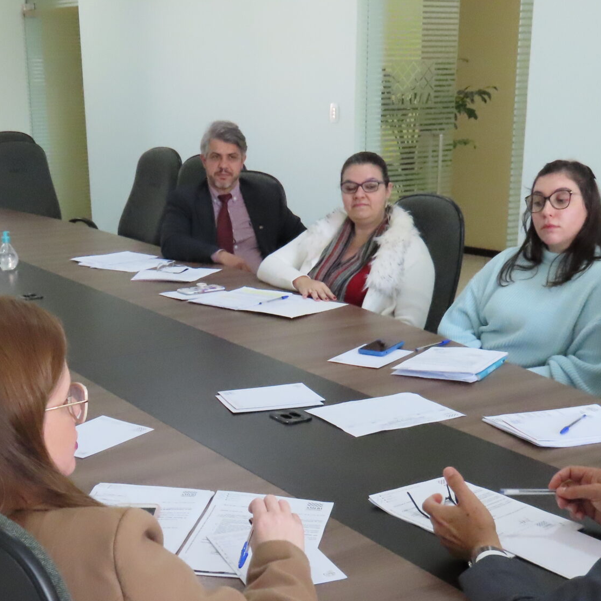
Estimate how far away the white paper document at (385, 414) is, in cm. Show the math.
Opposite edges: (307, 411), (462, 415)
True size: about 32.4 cm
Size in the image = sqrt((462 - 307)^2 + (415 - 411)^2) = 155 px
Focal length: about 980 px
Distance = focal length * true size / size in the image = 980 * 32.4 / 155 = 204.9 cm
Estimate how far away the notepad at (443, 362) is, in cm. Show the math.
Opposite edges: (393, 372), (507, 354)
True size: about 27.7 cm
Size in the image = sqrt((507 - 393)^2 + (372 - 354)^2) = 115 px
Distance = focal length * true size / size in the image = 980 * 27.7 / 115 = 236.1 cm
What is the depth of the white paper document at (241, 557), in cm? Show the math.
Opposite edges: (207, 538), (345, 578)
True size: about 21.3 cm
Size in the image = sqrt((345 - 207)^2 + (578 - 538)^2) = 144 px
Distance = focal length * true size / size in the image = 980 * 21.3 / 144 = 145.0 cm
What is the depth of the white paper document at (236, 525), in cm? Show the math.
Opposite edges: (193, 529), (319, 544)
True size: about 20.0 cm
Size in the image = sqrt((319 - 193)^2 + (544 - 529)^2) = 127 px
Distance = focal length * true size / size in the image = 980 * 20.0 / 127 = 154.3 cm
